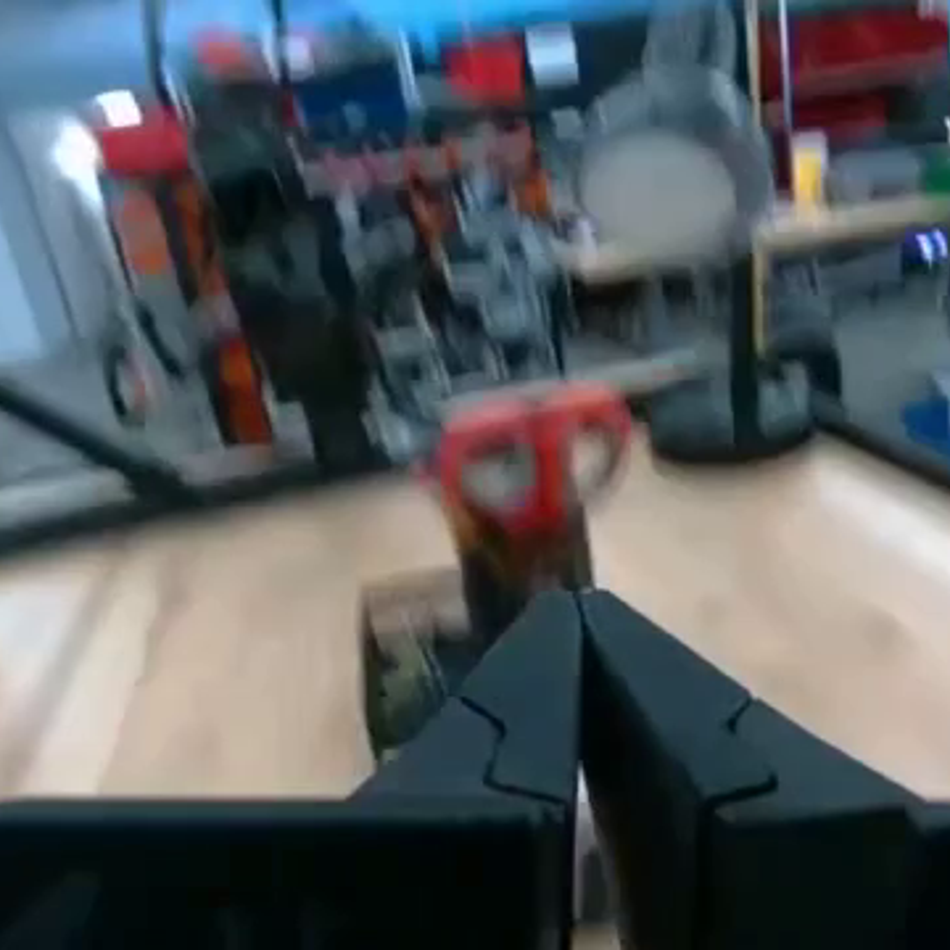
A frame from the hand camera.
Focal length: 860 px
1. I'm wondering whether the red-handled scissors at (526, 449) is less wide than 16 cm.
Yes
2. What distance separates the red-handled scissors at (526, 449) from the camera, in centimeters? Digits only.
30.4
